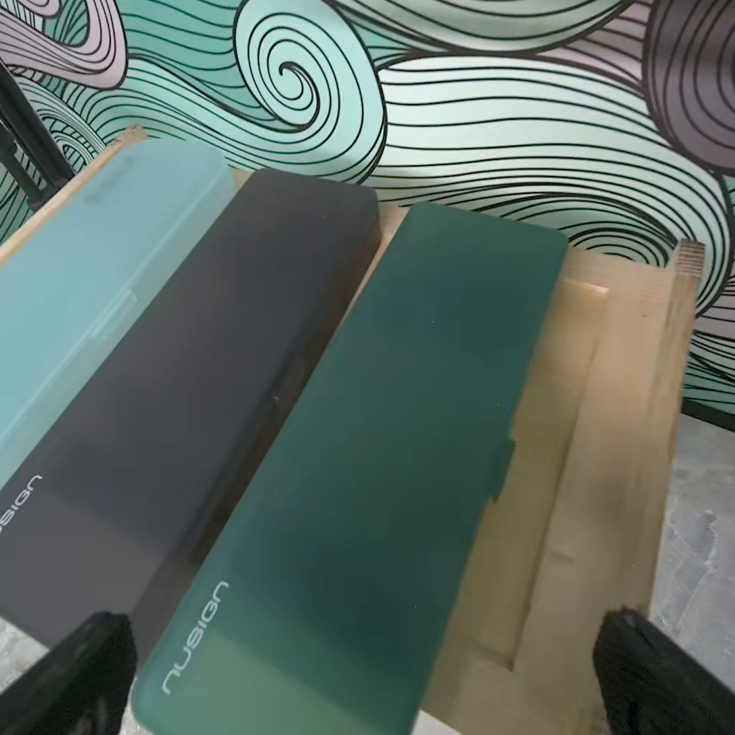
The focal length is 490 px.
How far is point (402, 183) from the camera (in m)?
0.407
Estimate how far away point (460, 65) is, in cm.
31.4
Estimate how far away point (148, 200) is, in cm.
26.5
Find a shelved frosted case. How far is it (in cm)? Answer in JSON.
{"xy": [278, 689], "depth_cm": 13.5}
